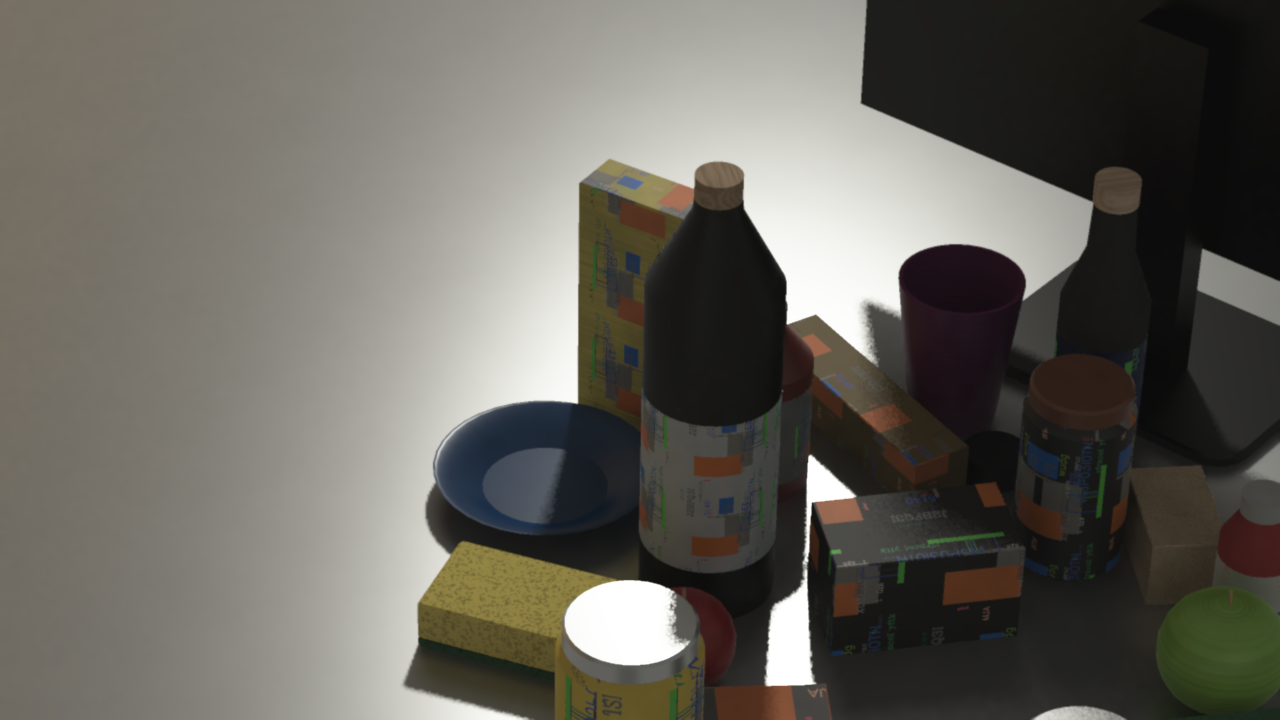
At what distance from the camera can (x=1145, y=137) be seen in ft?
8.198

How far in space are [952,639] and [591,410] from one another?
32.1 cm

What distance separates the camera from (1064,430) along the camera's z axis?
2.350m

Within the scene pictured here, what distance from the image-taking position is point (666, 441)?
2.310 metres

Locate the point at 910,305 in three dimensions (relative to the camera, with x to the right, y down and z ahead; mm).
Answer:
(182, -37, 2497)

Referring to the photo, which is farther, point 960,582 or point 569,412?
point 569,412

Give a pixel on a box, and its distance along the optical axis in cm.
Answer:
[878,417], 249.6 cm

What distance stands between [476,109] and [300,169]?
15.9 centimetres

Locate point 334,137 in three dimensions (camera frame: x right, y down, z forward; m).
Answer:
(-0.235, -0.171, 2.853)

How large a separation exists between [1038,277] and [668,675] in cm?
69.2

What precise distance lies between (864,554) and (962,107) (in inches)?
17.29

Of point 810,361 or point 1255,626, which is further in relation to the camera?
point 810,361

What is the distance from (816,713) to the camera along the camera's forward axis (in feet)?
7.440

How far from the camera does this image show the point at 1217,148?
2497 mm

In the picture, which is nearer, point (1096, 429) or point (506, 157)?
point (1096, 429)

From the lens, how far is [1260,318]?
265.4 centimetres

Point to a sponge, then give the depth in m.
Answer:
(500, 608), 2.333 m

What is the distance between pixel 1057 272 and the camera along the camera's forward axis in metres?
2.716

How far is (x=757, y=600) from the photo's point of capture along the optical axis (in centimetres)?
238.9
